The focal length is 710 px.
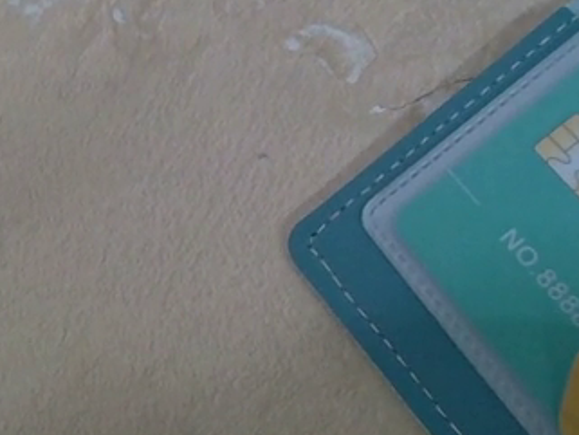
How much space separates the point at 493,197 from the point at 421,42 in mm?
30

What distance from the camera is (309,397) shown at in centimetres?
11.5

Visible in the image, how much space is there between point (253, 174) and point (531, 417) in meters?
0.05

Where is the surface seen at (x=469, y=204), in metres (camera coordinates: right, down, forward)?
(0.026, -0.002, 0.109)

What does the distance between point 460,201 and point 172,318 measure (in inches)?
1.96

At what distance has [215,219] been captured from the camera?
12.0cm

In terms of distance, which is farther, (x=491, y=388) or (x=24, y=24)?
(x=24, y=24)

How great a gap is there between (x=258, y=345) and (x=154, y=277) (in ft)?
0.07

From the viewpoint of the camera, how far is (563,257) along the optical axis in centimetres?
10.6

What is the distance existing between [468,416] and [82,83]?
84 mm

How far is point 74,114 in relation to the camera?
0.12 meters

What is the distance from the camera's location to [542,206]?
10.7 centimetres

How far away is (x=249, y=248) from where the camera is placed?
11.9 centimetres

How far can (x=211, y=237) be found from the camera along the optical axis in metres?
0.12

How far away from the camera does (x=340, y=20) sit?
121 millimetres

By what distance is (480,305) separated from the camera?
0.11m

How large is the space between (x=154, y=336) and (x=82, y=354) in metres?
0.01

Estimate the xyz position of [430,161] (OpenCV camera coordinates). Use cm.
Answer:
(2.1, -0.9, 11.1)

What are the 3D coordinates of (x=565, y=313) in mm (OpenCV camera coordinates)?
(38, 13, 106)

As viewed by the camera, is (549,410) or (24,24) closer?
(549,410)
